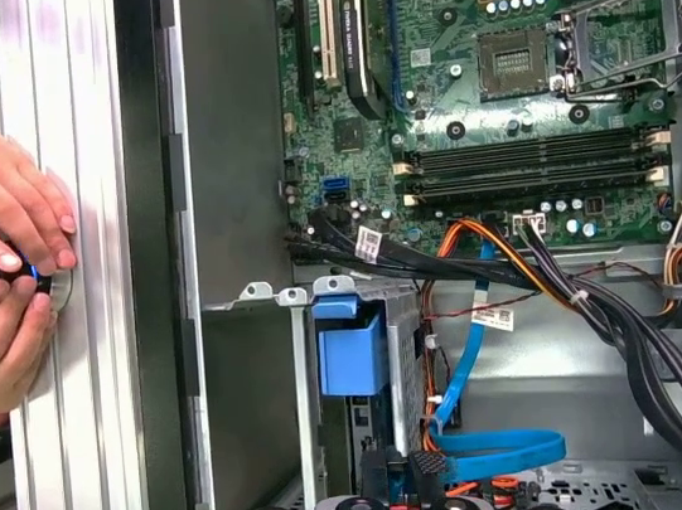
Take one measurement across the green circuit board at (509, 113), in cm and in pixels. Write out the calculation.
Actual size ≈ 24.7 cm
Endpoints: (284, 113), (672, 113)
Size in pixels = 672 - 284 = 388 px
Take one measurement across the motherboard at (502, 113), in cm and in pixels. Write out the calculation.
Actual size ≈ 25.2 cm
Endpoints: (283, 113), (673, 113)
Size in pixels = 673 - 283 = 390 px
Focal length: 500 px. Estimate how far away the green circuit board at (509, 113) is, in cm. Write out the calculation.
Depth = focal length × actual size / size in pixels = 500 × 24.7 / 388 = 31.8 cm
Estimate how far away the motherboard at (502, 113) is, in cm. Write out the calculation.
Depth = focal length × actual size / size in pixels = 500 × 25.2 / 390 = 32.3 cm
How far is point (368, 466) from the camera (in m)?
0.151
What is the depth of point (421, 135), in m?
0.329
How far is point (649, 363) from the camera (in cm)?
22.0
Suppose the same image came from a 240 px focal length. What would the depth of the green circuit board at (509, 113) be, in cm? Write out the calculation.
Depth = focal length × actual size / size in pixels = 240 × 24.7 / 388 = 15.3 cm
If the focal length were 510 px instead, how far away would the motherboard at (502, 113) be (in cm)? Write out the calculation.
Depth = focal length × actual size / size in pixels = 510 × 25.2 / 390 = 33.0 cm
